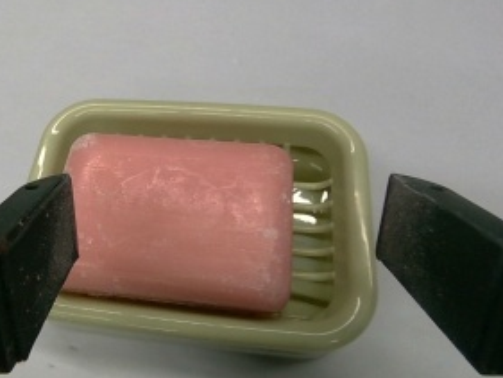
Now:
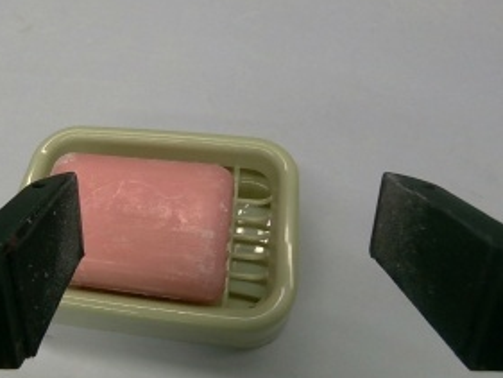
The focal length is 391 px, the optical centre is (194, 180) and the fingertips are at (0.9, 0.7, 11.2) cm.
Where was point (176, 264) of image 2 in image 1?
[233, 272]
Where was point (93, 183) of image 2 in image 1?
[122, 172]
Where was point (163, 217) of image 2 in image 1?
[213, 213]
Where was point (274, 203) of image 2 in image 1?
[338, 188]
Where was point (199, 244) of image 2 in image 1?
[261, 247]
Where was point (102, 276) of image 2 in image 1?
[141, 288]
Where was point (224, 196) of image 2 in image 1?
[285, 184]
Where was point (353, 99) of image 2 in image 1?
[411, 58]
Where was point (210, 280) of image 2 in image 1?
[276, 291]
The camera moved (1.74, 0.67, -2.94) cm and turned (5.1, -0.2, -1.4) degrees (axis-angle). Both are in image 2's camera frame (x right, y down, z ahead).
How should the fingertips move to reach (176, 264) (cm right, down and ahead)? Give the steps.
Same point in image 1: (233, 272)
Lens distortion: small
Without the rotation = (233, 272) rotated by (-5.1, 0.2, 1.4) degrees = (233, 311)
Shift in x = 233 - 176 = 57 px
Pixels from centre = 233 - 194 = 39 px
Depth = (focal length × move right - pixels from centre × move ahead) / shift = (391 × 1.74 - 39 × (-2.94)) / 57 = (680.34 - (-114.66)) / 57 = 795 / 57 = 13.9 cm
Right of the camera = (x - centre x) × depth / focal length = (176 - 194) × 13.9 / 391 = -0.6 cm
Down from the camera = (y - centre y) × depth / focal length = (264 - 180) × 13.9 / 391 = 3.0 cm
Offset = (right, down, depth) - fingertips = (-0.6, 3.0, 13.9) - (0.9, 0.7, 11.2) = (-1.5, 2.3, 2.7) cm
Between the fingers? no
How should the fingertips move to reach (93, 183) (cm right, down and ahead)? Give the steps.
Same point in image 1: (122, 172)
Lens distortion: small
Without the rotation = (122, 172) rotated by (-5.1, 0.2, 1.4) degrees = (123, 205)
Shift in x = 123 - 93 = 30 px
Pixels from centre = 123 - 194 = -71 px
Depth = (focal length × move right - pixels from centre × move ahead) / shift = (391 × 1.74 - (-71) × (-2.94)) / 30 = (680.34 - 208.74) / 30 = 471.6 / 30 = 15.7 cm
Right of the camera = (x - centre x) × depth / focal length = (93 - 194) × 15.7 / 391 = -4.1 cm
Down from the camera = (y - centre y) × depth / focal length = (183 - 180) × 15.7 / 391 = 0.1 cm
Offset = (right, down, depth) - fingertips = (-4.1, 0.1, 15.7) - (0.9, 0.7, 11.2) = (-5.0, -0.6, 4.5) cm
Between the fingers? no
